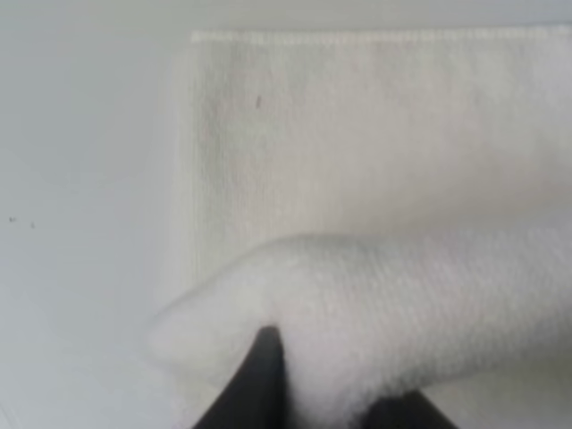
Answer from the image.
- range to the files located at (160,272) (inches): Not visible.
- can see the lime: N.
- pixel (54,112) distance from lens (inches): 9.5
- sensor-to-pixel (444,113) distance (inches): 9.5
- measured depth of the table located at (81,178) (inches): 9.3
